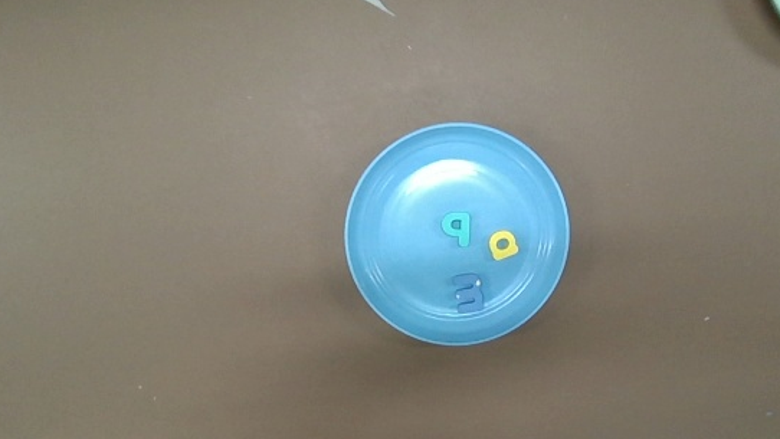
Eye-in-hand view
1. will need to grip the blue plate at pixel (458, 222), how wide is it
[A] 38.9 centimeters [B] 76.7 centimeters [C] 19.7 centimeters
C
